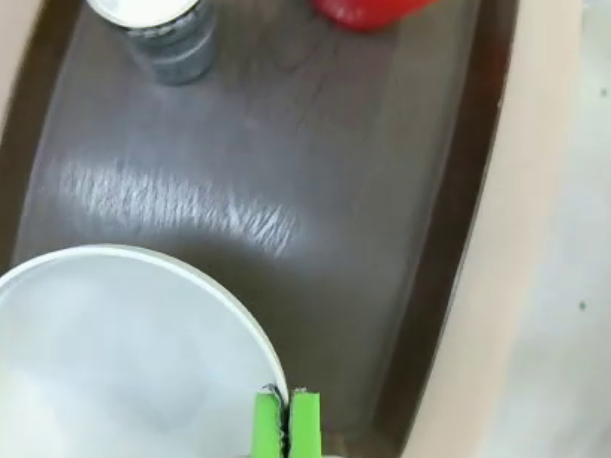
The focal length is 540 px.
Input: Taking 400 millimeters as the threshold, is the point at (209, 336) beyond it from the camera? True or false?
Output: False.
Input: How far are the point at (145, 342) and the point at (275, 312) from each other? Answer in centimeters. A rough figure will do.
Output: 16 centimeters.
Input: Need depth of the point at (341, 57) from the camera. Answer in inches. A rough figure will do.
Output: 13 inches.
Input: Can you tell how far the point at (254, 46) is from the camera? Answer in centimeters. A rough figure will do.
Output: 32 centimeters.
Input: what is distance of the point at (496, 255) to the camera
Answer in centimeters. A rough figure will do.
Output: 35 centimeters.
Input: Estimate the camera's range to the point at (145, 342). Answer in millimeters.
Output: 175 millimeters.
